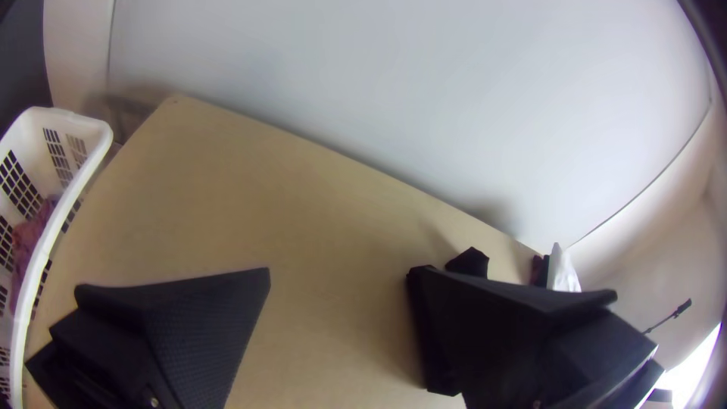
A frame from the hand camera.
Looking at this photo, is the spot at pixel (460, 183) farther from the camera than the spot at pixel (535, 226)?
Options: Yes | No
No

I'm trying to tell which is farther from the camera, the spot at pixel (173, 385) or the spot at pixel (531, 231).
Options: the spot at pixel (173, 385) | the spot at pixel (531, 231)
the spot at pixel (531, 231)

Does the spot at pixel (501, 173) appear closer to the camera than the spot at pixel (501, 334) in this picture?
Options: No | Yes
No

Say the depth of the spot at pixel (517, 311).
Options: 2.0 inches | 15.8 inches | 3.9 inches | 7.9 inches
2.0 inches

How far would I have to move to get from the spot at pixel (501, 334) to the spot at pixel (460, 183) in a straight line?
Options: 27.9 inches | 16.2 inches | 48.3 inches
27.9 inches

